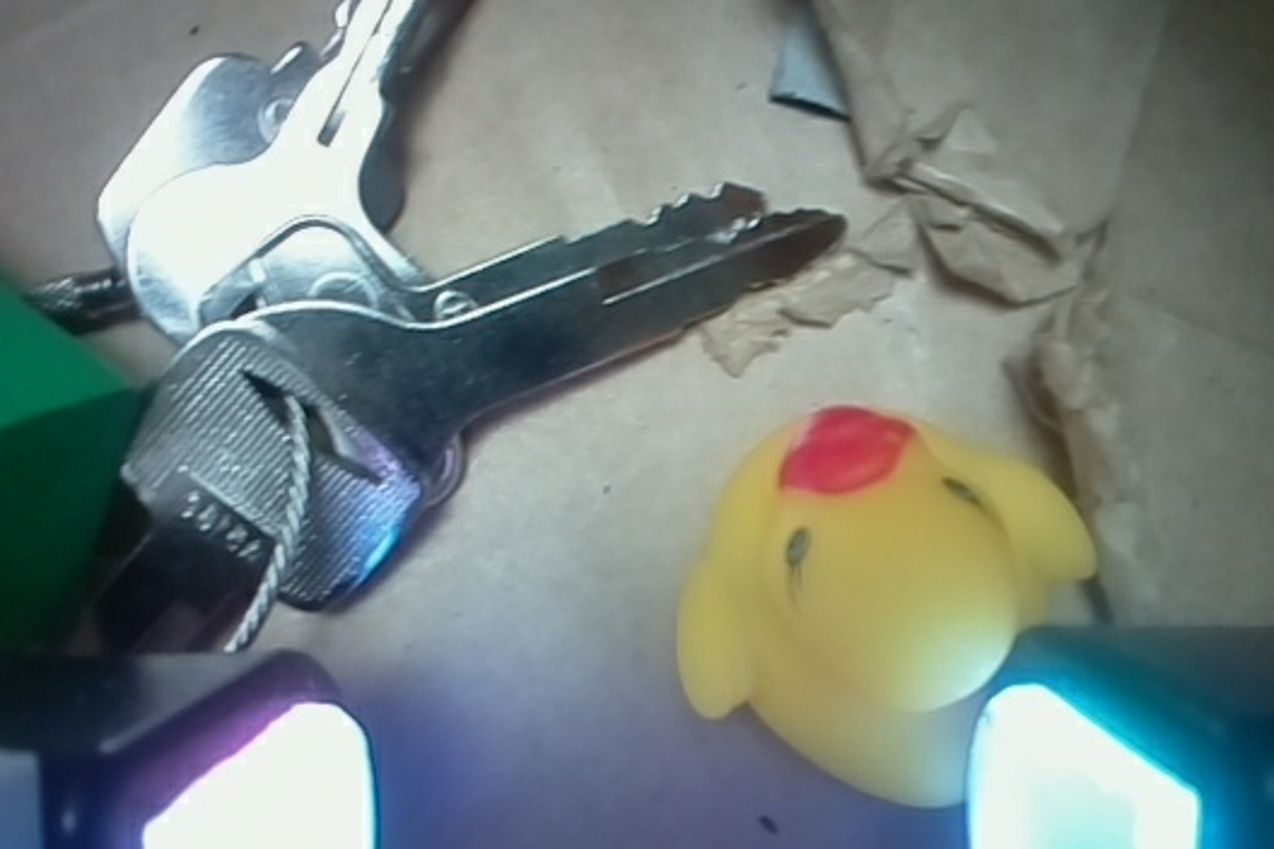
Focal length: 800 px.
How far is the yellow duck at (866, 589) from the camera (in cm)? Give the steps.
True size ≈ 2.8 cm
Endpoints: (713, 518), (1006, 655)
Size in pixels = √((1006 - 713)² + (655 - 518)²) = 323 px
Distance from the camera = focal length · true size / size in pixels = 800 · 2.8 / 323 = 6.9 cm
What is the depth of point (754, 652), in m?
0.07
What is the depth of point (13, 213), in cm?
8.5
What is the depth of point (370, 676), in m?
0.08
